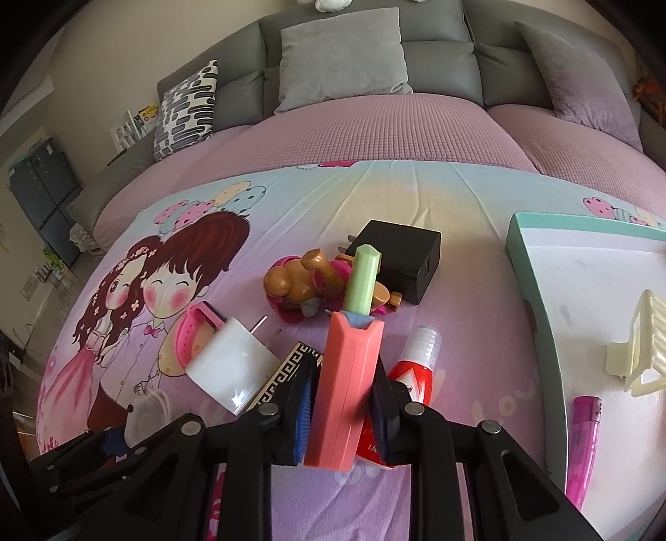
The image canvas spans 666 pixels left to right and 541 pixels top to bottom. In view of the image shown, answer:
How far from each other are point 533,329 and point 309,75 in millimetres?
785

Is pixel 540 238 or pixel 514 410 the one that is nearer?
pixel 514 410

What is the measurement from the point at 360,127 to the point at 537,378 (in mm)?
445

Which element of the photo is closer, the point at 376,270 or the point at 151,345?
the point at 376,270

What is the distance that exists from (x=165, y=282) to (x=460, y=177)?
32.3cm

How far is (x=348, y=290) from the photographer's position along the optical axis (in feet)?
0.362

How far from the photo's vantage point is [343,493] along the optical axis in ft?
0.325

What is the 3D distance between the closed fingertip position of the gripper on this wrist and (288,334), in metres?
0.046

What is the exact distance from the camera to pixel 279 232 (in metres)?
0.222

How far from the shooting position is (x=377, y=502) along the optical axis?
0.093 meters

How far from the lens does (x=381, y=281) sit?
0.487ft

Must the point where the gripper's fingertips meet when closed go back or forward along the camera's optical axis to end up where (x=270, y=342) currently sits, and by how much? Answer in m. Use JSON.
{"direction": "forward", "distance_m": 0.029}

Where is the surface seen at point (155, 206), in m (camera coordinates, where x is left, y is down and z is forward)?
(0.358, -0.174, 0.390)

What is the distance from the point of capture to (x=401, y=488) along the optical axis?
9.5 centimetres

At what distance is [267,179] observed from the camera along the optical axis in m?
0.306

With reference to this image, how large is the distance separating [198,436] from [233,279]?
156mm

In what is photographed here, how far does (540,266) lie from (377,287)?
0.407 feet

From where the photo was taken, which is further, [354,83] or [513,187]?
[354,83]

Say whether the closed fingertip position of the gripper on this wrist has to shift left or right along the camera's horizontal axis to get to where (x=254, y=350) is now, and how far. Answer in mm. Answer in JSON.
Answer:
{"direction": "left", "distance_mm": 46}

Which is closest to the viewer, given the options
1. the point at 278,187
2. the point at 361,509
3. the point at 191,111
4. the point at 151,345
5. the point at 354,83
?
the point at 361,509

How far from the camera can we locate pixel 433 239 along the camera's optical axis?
0.475 ft

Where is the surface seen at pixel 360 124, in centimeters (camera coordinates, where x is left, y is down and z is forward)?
(-4.1, -30.9, 39.0)

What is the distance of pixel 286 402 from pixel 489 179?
268 mm

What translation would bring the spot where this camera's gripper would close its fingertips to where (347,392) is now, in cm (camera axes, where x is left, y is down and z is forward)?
(-0.2, 0.0, -3.9)

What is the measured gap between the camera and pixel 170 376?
0.527 feet

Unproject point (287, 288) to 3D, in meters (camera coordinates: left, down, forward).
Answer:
(0.027, -0.003, 0.137)

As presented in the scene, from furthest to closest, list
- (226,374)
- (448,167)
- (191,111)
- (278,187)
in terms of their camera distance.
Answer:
(191,111)
(278,187)
(448,167)
(226,374)
